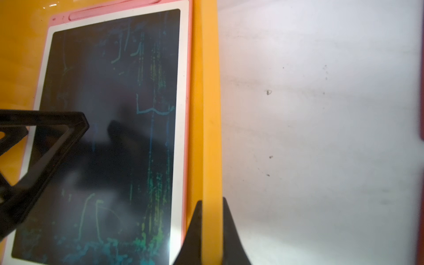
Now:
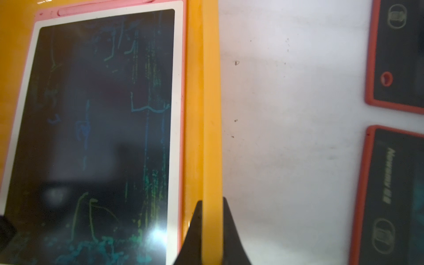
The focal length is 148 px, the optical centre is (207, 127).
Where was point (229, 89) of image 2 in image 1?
[261, 122]
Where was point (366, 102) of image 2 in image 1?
[421, 138]
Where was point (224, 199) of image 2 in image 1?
on the gripper
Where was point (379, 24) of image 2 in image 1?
out of view
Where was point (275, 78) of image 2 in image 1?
[313, 110]
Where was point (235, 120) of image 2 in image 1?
[270, 157]
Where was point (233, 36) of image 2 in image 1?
[264, 62]
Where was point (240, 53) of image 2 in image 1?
[272, 81]
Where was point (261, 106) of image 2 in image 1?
[298, 141]
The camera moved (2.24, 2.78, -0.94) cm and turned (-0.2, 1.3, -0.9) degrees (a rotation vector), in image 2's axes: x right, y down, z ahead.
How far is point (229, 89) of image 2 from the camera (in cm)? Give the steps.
In image 1: (261, 122)
Lens distortion: small
Corrected for the turn = (261, 122) rotated by (0.2, -1.3, 0.9) degrees = (257, 122)
Disparity in y = 122 - 89 = 33 px
Pixels from centre = 122 - 127 = -5 px
Depth = (focal length * move down - pixels from centre * move ahead) / disparity = (148 * 2.78 - (-5) * (-0.94)) / 33 = (411.44 - 4.7) / 33 = 406.74 / 33 = 12.3 cm
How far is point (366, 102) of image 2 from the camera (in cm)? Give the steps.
In image 1: (421, 138)
Lens distortion: small
Corrected for the turn = (421, 138) rotated by (0.2, -1.3, 0.9) degrees = (411, 140)
Disparity in x = 411 - 366 = 45 px
Pixels from centre = 411 - 207 = 204 px
Depth = (focal length * move right - pixels from centre * move ahead) / disparity = (148 * 2.24 - 204 * (-0.94)) / 45 = (331.52 - (-191.76)) / 45 = 523.28 / 45 = 11.6 cm
